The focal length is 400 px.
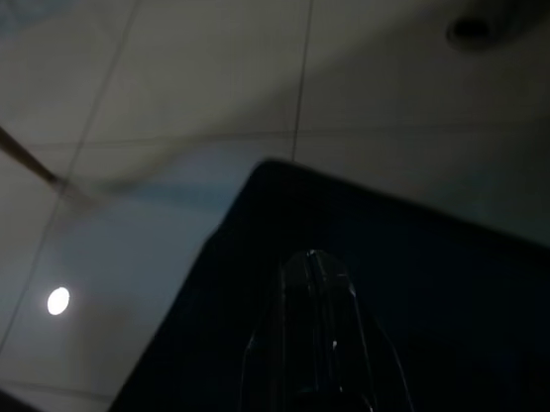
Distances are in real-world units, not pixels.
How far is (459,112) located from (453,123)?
29 millimetres

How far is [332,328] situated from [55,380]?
84.2 centimetres

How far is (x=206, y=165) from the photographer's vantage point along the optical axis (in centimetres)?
87.5

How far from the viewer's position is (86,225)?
87.0 centimetres

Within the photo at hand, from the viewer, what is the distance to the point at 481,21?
0.900 m

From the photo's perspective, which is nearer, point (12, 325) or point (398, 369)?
point (398, 369)

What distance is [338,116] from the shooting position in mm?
875

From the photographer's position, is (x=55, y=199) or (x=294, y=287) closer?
(x=294, y=287)

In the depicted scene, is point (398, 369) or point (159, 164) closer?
point (398, 369)

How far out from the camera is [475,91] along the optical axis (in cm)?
83.6

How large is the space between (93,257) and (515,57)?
1.004 metres

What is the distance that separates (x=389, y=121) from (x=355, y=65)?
0.581 feet

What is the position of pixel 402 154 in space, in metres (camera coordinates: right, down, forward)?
(0.266, -0.106, 0.813)

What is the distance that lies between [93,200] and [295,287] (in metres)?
0.914

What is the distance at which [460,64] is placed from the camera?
86.6 cm

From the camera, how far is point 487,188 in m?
0.768

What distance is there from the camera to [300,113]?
89.9cm

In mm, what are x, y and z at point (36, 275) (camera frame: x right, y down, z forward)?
(-515, 151, 843)

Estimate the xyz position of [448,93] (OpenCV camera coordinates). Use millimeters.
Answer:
(376, -244, 846)

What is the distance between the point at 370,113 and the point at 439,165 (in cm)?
18.8

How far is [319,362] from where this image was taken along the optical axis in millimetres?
68
